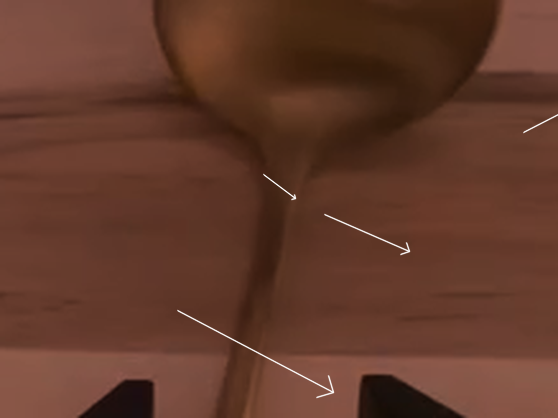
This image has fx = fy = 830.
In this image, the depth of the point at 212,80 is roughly 4.2 inches.
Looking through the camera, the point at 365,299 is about 5.0 inches away.
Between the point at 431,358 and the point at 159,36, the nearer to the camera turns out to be the point at 159,36.
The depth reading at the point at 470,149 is 4.7 inches.
